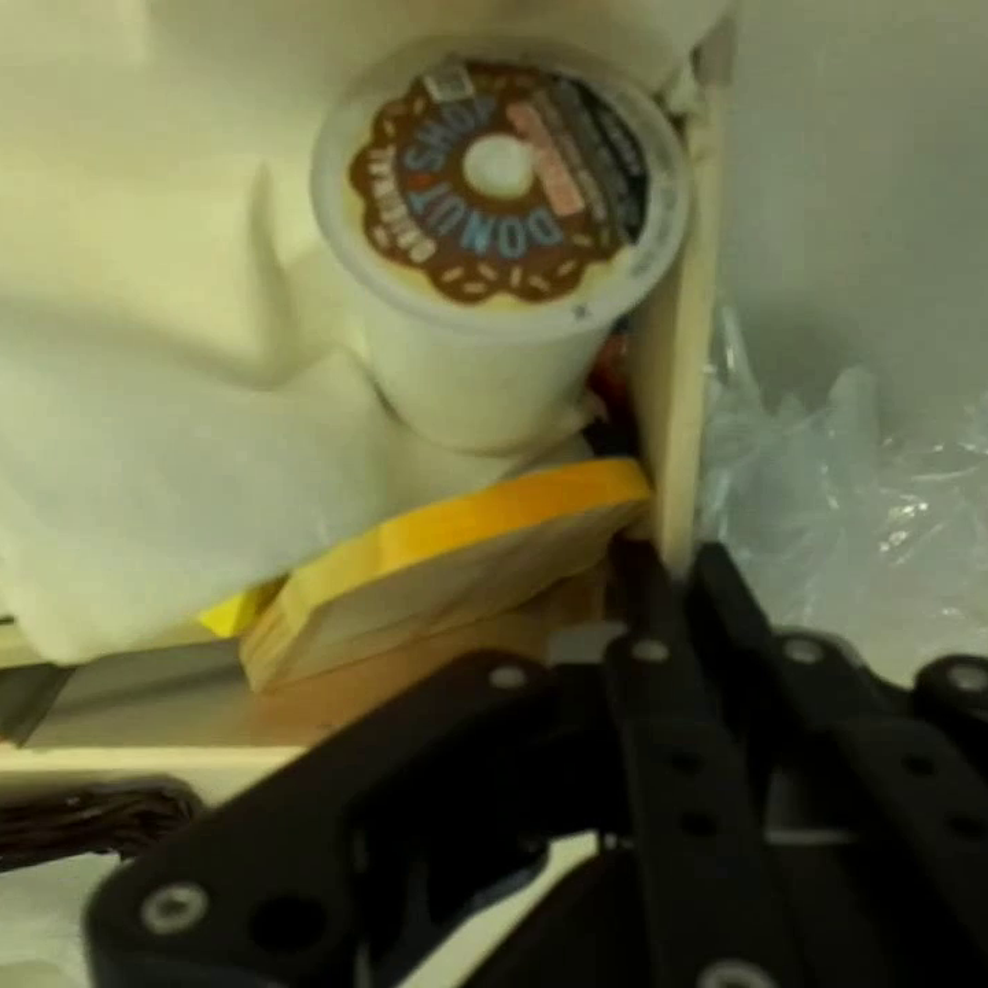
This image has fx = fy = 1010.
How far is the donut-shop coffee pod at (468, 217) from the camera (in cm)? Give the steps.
Physical span ≈ 5.2 cm
Edges: (329, 119), (615, 321)
Apparent span = sqrt((615 - 329)^2 + (321 - 119)^2) = 350 px
Depth = focal length * physical span / apparent span = 1010 * 5.2 / 350 = 15.0 cm
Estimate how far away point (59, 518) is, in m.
0.170
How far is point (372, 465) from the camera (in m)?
0.175
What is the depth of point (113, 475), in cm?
17.2
